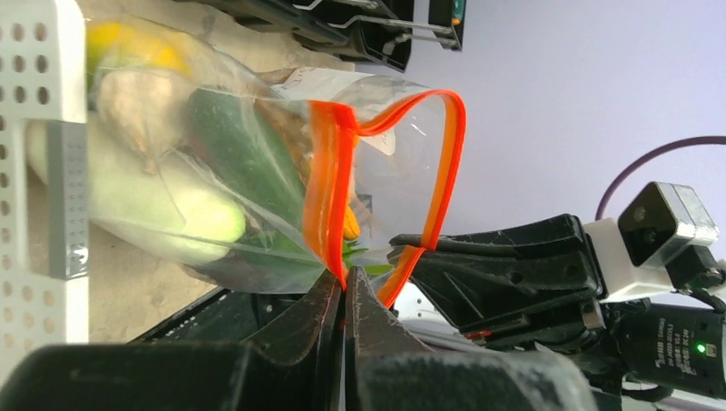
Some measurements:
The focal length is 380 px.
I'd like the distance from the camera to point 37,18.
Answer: Depth: 18.4 cm.
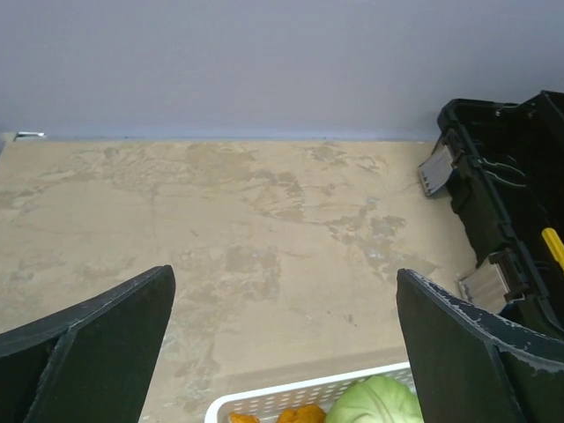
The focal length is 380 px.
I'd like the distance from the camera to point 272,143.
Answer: Depth: 66.7 cm.
